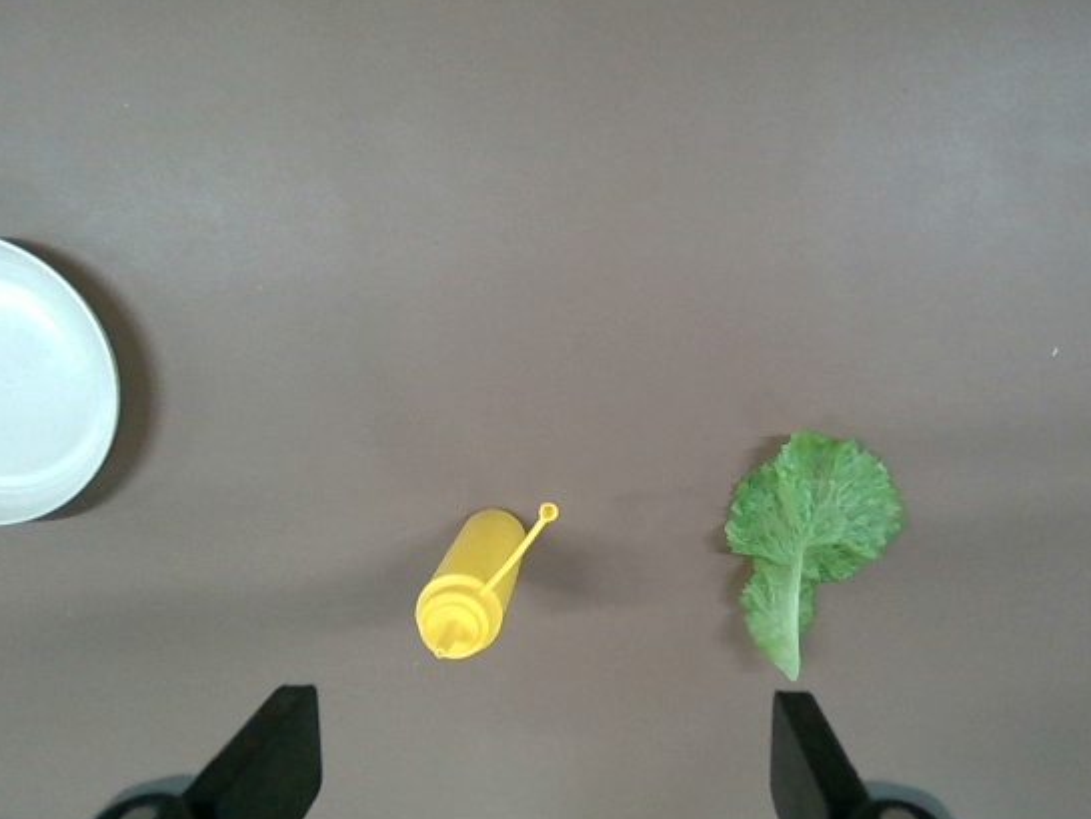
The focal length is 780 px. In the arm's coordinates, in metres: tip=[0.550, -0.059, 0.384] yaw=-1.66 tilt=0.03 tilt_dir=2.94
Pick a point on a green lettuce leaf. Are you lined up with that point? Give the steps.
Green lettuce leaf: pixel (813, 513)
Spot straight below the gripper: (584, 432)
Gap right in the image ≈ 0.159 m
Gap up in the image ≈ -0.056 m
Image right, in the arm's axes = (cos(yaw), sin(yaw)) = (cos(-1.66), sin(-1.66)) = (-0.089, -0.996)
Image up, in the arm's axes = (-sin(yaw), cos(yaw)) = (0.996, -0.089)
Move = gap right * image right + gap up * image up = 0.159 * (-0.089, -0.996) + (-0.056) * (0.996, -0.089) = (-0.070, -0.153) m
Goal = tip + move = (0.550, -0.059) + (-0.070, -0.153) = (0.480, -0.212) m
Distance to move = sqrt((-0.070)^2 + (-0.153)^2) = 0.168 m
Lined up (within 0.02 m)? 0.168 >= 0.02, so no
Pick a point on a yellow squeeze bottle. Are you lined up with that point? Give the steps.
Yellow squeeze bottle: pixel (463, 603)
Spot straight below the gripper: (584, 432)
Gap right in the image ≈ -0.063 m
Gap up in the image ≈ -0.069 m
Image right, in the arm's axes = (cos(yaw), sin(yaw)) = (cos(-1.66), sin(-1.66)) = (-0.089, -0.996)
Image up, in the arm's axes = (-sin(yaw), cos(yaw)) = (0.996, -0.089)
Move = gap right * image right + gap up * image up = -0.063 * (-0.089, -0.996) + (-0.069) * (0.996, -0.089) = (-0.063, 0.069) m
Goal = tip + move = (0.550, -0.059) + (-0.063, 0.069) = (0.487, 0.010) m
Distance to move = sqrt((-0.063)^2 + 0.069^2) = 0.093 m
Lined up (within 0.02 m)? 0.093 >= 0.02, so no
